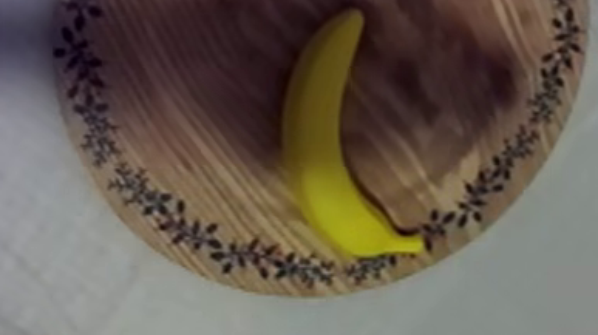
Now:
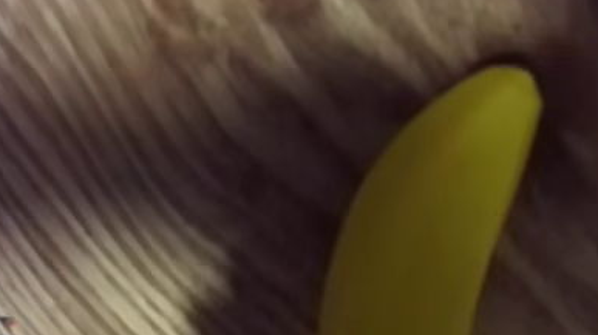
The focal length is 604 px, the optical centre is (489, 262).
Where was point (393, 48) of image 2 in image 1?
[311, 5]
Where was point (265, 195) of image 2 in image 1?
[257, 61]
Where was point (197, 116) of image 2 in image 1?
[233, 29]
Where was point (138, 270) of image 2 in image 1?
[195, 97]
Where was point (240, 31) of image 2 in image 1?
out of view
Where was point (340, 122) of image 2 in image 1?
[290, 32]
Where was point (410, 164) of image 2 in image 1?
[324, 38]
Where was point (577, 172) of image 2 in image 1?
[376, 50]
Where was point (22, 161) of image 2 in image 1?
[145, 46]
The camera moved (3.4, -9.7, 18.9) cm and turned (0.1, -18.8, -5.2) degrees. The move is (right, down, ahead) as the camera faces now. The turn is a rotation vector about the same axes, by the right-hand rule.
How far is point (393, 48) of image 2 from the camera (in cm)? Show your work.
Same point in image 1: (311, 5)
Lens distortion: too large to triangulate
Depth ≈ 10.8 cm
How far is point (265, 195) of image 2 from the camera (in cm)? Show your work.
Same point in image 1: (257, 61)
Lens distortion: too large to triangulate
Depth ≈ 11.9 cm
